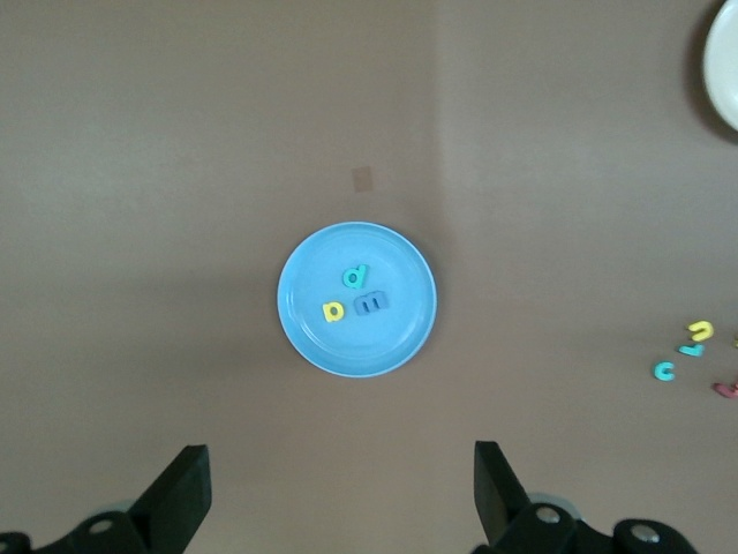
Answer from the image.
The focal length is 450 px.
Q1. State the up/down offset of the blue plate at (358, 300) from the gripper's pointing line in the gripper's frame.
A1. The blue plate at (358, 300) is 2 mm up.

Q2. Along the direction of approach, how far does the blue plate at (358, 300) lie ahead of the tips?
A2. About 412 mm.

